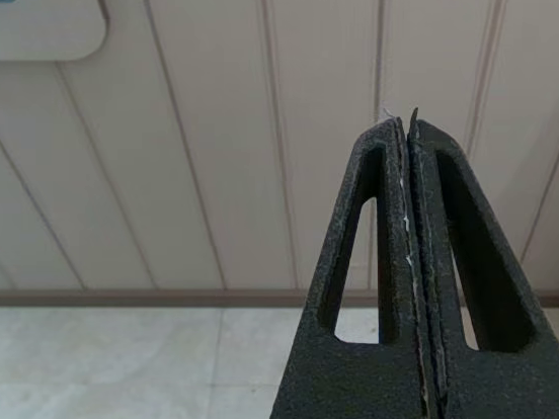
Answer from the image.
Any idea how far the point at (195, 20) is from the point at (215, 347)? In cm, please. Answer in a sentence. The point at (215, 347) lies at a distance from the point at (195, 20) of about 61.2 cm.
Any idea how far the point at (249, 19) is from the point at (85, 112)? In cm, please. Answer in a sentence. The point at (85, 112) lies at a distance from the point at (249, 19) of about 25.9 cm.
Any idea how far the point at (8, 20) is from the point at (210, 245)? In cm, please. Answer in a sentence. The point at (210, 245) lies at a distance from the point at (8, 20) of about 46.6 cm.
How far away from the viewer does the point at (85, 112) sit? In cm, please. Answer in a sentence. The depth of the point at (85, 112) is 84.3 cm.
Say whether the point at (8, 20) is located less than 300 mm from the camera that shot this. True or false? false
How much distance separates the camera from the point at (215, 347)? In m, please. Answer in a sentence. Looking through the camera, the point at (215, 347) is about 1.151 m away.
